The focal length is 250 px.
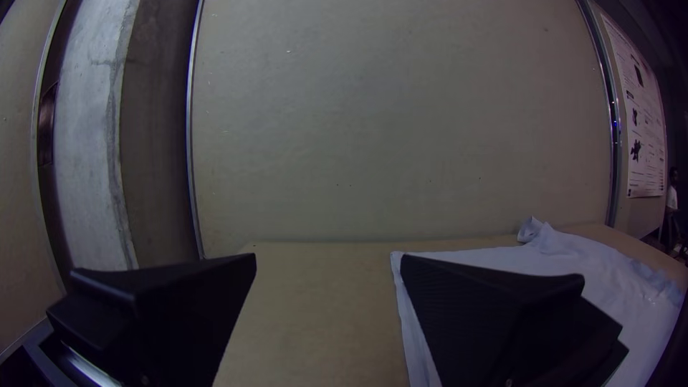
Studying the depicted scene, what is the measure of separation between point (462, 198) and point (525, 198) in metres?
0.219

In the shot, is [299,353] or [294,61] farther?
[294,61]

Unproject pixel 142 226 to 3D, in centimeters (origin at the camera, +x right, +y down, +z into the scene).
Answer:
(-43.6, 7.0, 45.8)

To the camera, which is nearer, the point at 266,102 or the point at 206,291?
the point at 206,291

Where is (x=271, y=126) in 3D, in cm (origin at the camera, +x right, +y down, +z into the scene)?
(-13.4, -16.6, 56.2)

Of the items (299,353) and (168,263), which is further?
(168,263)

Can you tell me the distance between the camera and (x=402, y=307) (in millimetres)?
304

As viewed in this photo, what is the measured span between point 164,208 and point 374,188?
52.9 centimetres

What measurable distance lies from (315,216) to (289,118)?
0.787ft

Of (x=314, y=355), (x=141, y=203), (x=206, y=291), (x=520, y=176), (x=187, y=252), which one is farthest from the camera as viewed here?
(x=187, y=252)

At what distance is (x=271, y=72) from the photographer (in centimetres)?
53.8

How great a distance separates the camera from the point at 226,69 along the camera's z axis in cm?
54.2

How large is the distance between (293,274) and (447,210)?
396mm

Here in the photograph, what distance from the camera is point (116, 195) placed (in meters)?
0.386

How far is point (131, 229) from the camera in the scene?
42.5cm

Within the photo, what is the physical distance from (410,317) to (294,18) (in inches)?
26.72

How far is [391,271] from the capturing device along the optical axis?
0.409m

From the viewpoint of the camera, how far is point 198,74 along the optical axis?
0.548 metres

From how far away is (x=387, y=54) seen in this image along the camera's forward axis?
512 mm

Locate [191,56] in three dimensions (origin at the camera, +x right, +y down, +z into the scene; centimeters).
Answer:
(-38.3, -39.2, 53.6)

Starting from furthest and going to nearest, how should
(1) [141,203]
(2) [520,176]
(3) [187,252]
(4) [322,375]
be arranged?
(3) [187,252], (2) [520,176], (1) [141,203], (4) [322,375]

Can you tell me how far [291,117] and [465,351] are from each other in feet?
1.857

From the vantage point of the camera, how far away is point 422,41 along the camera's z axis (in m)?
0.497
